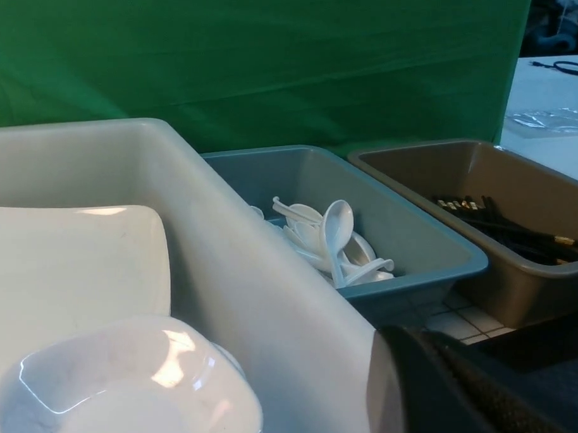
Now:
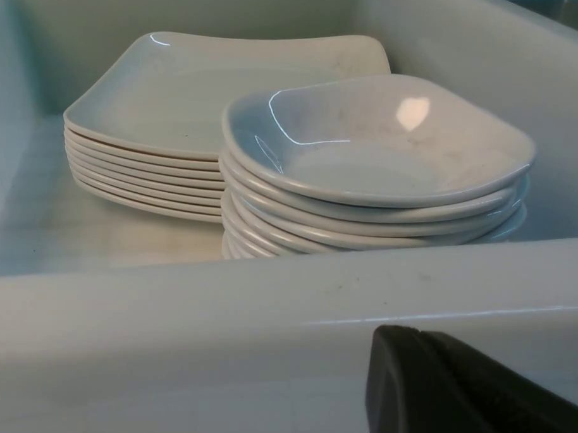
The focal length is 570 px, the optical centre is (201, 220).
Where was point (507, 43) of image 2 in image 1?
[251, 255]
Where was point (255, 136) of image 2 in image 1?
[25, 411]
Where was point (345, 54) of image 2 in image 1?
[129, 225]
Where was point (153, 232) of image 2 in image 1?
out of view
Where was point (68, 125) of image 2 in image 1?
out of view
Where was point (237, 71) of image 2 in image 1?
[26, 249]
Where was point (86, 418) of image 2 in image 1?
out of view
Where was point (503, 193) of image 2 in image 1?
out of view
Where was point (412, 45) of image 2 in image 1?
[185, 222]
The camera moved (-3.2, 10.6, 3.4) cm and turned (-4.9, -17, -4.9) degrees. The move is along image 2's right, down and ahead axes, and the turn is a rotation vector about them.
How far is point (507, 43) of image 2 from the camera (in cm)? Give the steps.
Same point in image 1: (251, 255)
Lens distortion: small
Corrected for the turn = (251, 255) rotated by (4.9, 17, 4.9) degrees = (430, 219)
Disparity in y = 219 - 43 = 176 px
Pixels from centre = 219 - 220 = -1 px
Depth = (focal length × move down - pixels from centre × move ahead) / disparity = (570 × 10.6 - (-1) × 3.4) / 176 = (6042 - (-3.4)) / 176 = 6045.4 / 176 = 34.3 cm
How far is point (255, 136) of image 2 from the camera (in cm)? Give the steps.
Same point in image 1: (25, 411)
Lens distortion: small
Corrected for the turn = (25, 411) rotated by (4.9, 17, 4.9) degrees = (189, 343)
Disparity in y = 343 - 136 = 207 px
Pixels from centre = 343 - 220 = 123 px
Depth = (focal length × move down - pixels from centre × move ahead) / disparity = (570 × 10.6 - 123 × 3.4) / 207 = (6042 - 418.2) / 207 = 5623.8 / 207 = 27.2 cm
